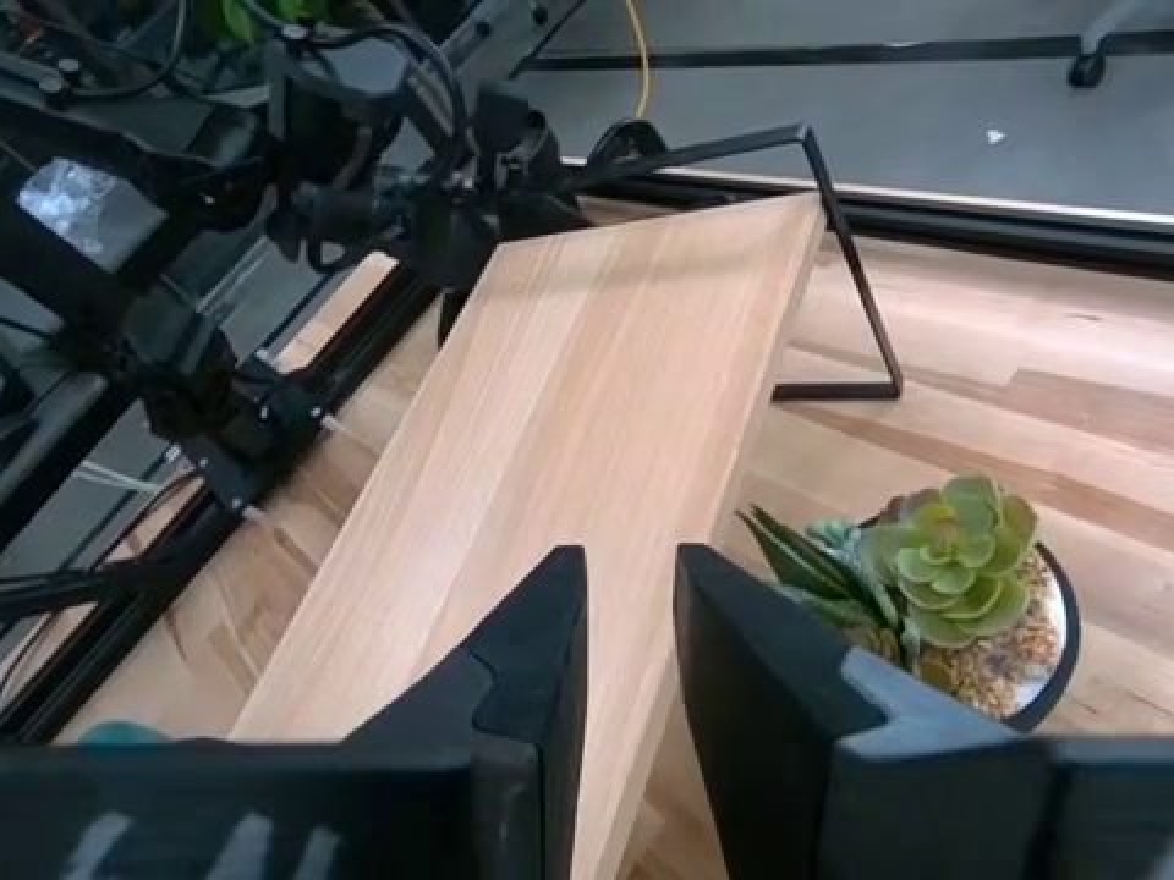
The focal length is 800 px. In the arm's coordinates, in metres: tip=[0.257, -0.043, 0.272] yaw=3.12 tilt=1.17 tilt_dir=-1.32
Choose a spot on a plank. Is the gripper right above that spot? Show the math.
Plank: pixel (573, 436)
Going straight down, the gripper lands: below the image
Gap right in the image ≈ -0.093 m
Gap up in the image ≈ 0.176 m
Image right, in the arm's axes = (cos(yaw), sin(yaw)) = (cos(3.12), sin(3.12)) = (-1.000, 0.022)
Image up, in the arm's axes = (-sin(yaw), cos(yaw)) = (-0.022, -1.000)
Move = gap right × image right + gap up × image up = -0.093 × (-1.000, 0.022) + 0.176 × (-0.022, -1.000) = (0.089, -0.178) m
Target = tip + move = (0.257, -0.043) + (0.089, -0.178) = (0.346, -0.221) m
Distance to move = √(0.089² + (-0.178)²) = 0.199 m
Lined up (within 0.02 m)? 0.199 ≥ 0.02, so no
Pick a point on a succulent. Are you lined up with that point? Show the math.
Succulent: pixel (947, 541)
Going straight down, the gripper lands: below the image
Gap right in the image ≈ 0.030 m
Gap up in the image ≈ 0.120 m
Image right, in the arm's axes = (cos(yaw), sin(yaw)) = (cos(3.12), sin(3.12)) = (-1.000, 0.022)
Image up, in the arm's axes = (-sin(yaw), cos(yaw)) = (-0.022, -1.000)
Move = gap right × image right + gap up × image up = 0.030 × (-1.000, 0.022) + 0.120 × (-0.022, -1.000) = (-0.033, -0.119) m
Target = tip + move = (0.257, -0.043) + (-0.033, -0.119) = (0.224, -0.162) m
Distance to move = √((-0.033)² + (-0.119)²) = 0.123 m
Lined up (within 0.02 m)? 0.123 ≥ 0.02, so no
